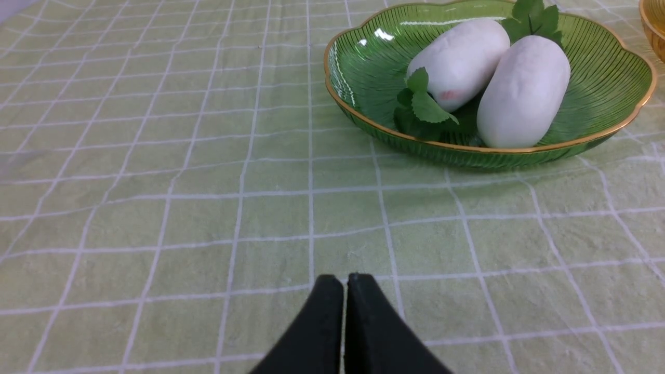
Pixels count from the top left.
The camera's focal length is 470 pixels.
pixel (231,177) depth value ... 13 in
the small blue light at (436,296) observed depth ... can't see any small blue light
